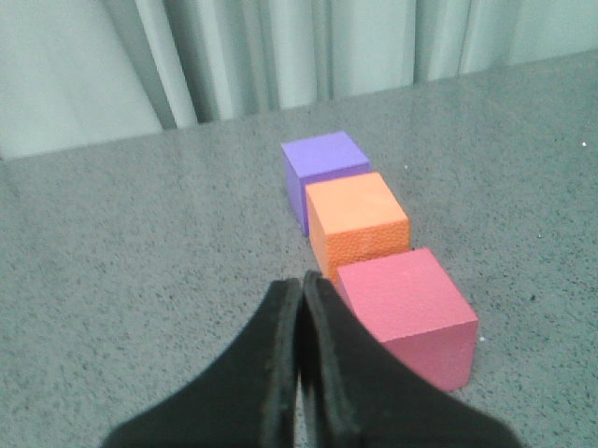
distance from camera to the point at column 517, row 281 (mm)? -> 332
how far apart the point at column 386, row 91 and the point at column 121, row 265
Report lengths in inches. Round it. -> 17
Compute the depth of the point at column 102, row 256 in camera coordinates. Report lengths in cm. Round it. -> 40
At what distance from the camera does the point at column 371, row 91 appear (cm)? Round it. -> 65
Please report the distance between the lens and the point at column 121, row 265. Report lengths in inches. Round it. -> 15
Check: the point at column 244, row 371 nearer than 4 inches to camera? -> yes
